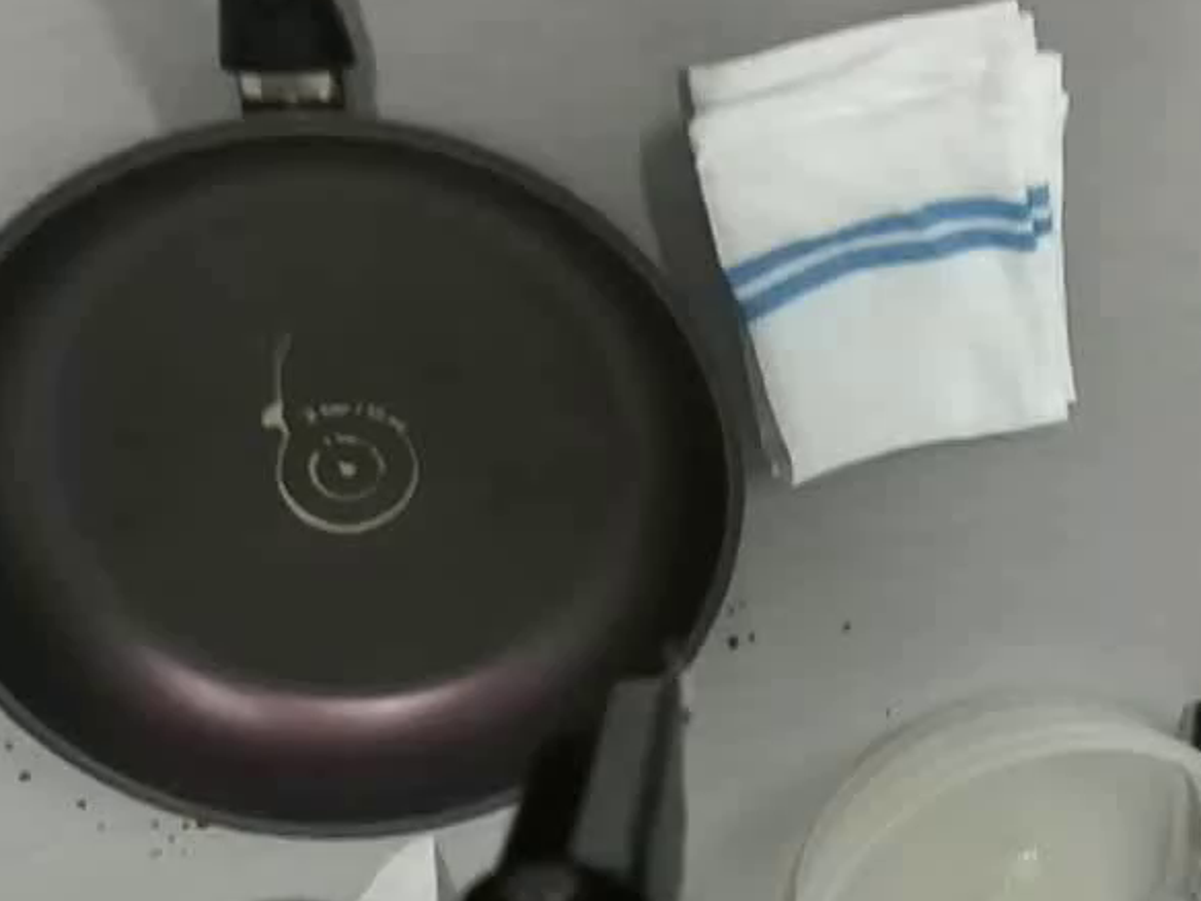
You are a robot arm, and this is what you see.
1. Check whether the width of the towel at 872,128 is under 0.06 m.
No
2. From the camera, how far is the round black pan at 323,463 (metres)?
0.603 m
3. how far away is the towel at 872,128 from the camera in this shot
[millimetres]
583 mm
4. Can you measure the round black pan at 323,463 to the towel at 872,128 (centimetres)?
25.4 cm
